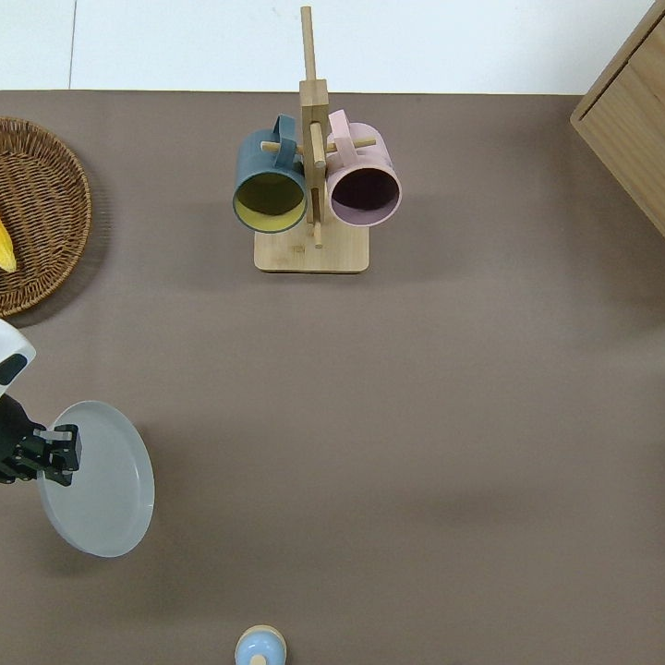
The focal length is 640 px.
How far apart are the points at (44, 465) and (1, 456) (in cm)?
7.0
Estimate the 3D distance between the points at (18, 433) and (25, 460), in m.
0.047
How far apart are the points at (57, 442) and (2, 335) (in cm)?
13.1
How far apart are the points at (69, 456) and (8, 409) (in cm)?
8.9
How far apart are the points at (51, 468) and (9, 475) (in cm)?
4.5
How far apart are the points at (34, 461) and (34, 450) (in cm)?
1.5
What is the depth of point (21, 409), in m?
0.622
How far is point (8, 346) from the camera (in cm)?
56.9
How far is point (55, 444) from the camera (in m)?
0.650
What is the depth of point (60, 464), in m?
0.671
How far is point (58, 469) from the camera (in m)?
0.688
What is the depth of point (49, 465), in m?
0.673
